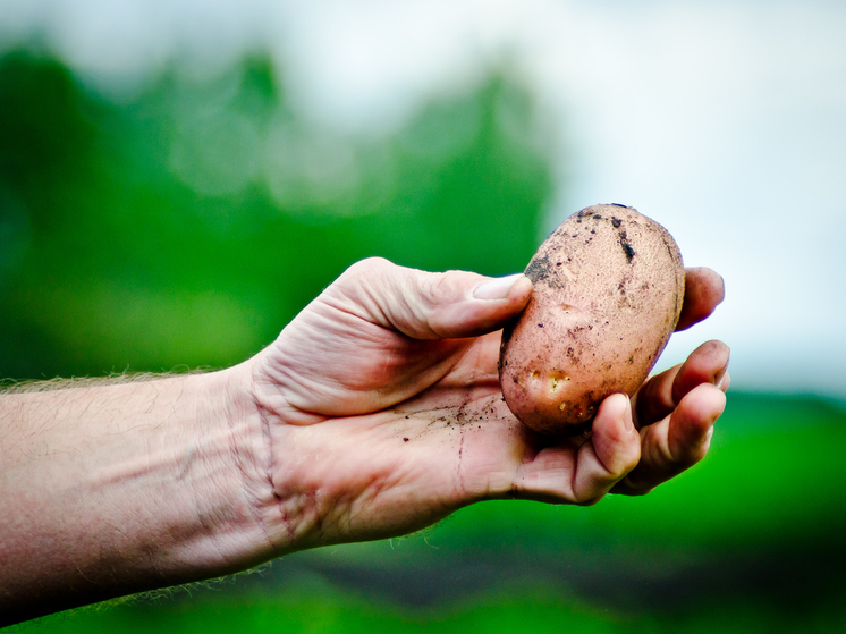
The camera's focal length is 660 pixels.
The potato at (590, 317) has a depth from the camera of 0.223m.
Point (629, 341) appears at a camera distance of 0.224m.
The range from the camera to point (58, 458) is 0.273m.
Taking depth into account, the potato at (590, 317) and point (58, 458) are 0.222m apart.
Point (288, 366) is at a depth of 0.271m.
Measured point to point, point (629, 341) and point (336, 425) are 0.122m apart.
